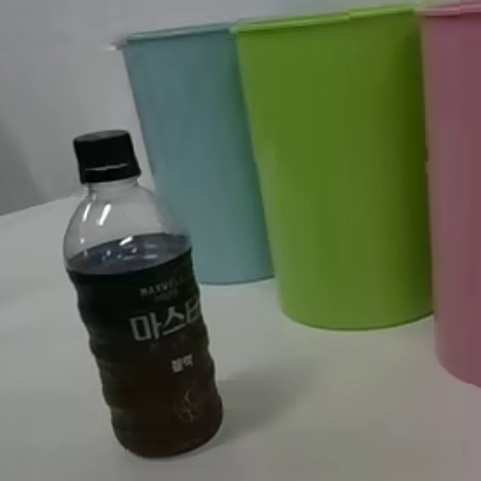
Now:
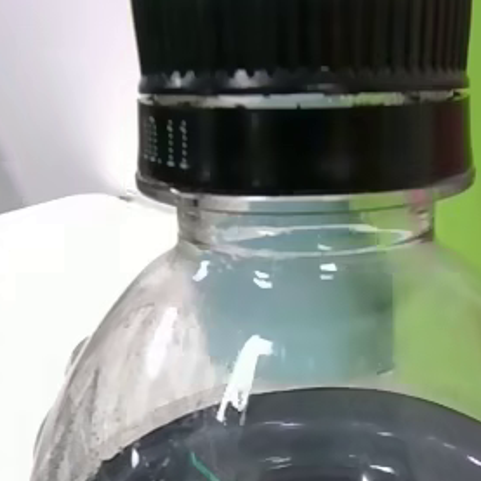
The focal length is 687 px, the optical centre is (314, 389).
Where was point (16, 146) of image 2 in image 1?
[38, 156]
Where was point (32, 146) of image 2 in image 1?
[50, 155]
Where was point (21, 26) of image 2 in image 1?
[42, 65]
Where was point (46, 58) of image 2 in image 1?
[61, 88]
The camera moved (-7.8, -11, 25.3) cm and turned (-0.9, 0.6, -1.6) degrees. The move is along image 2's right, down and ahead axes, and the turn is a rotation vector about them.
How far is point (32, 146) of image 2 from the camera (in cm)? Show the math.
Match in image 1: (50, 155)
Lens distortion: small
Without the rotation = (50, 155) rotated by (0.9, -0.6, 1.6) degrees = (47, 134)
Shift in x = 47 − 32 = 15 px
Pixels from centre = 47 − 314 = -267 px
Depth = (focal length × move right − pixels from centre × move ahead) / shift = (687 × (-7.8) − (-267) × 25.3) / 15 = (-5358.6 − (-6755.1)) / 15 = 1396.5 / 15 = 93.1 cm
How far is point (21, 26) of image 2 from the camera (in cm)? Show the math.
Match in image 1: (42, 65)
Lens distortion: too large to triangulate
Estimated depth ≈ 80.5 cm
